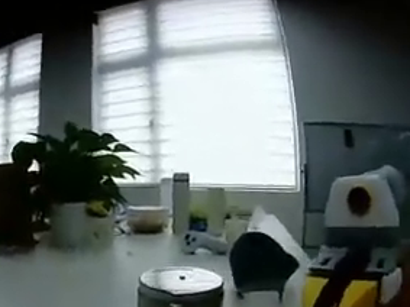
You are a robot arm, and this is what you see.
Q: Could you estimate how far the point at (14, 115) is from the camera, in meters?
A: 2.892 m
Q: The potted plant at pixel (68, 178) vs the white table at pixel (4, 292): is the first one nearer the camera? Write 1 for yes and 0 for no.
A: 0
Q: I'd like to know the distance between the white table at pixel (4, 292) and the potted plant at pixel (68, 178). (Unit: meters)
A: 0.453 m
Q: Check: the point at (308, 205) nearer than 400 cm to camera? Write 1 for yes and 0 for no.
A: 1
